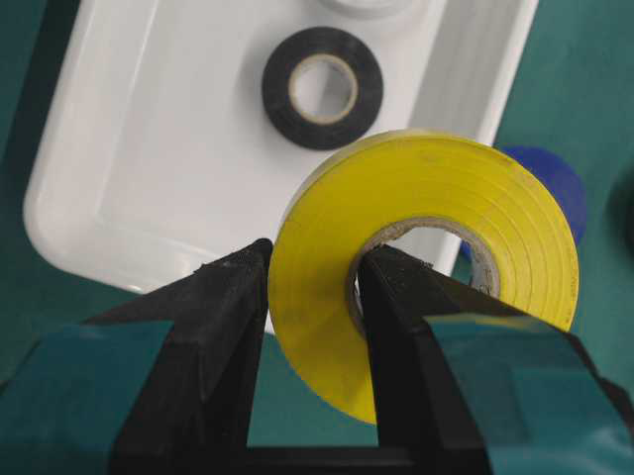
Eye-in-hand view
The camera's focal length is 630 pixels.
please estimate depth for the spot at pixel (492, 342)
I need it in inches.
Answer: ~3.3 inches.
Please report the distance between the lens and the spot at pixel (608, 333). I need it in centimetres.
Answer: ~37.4 centimetres.
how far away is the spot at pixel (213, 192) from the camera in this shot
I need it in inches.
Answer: ~14.4 inches.
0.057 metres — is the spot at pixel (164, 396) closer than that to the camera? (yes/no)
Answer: No.
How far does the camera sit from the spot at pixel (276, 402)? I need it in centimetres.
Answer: ~37.6 centimetres.
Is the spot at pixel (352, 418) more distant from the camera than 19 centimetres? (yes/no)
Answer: Yes.
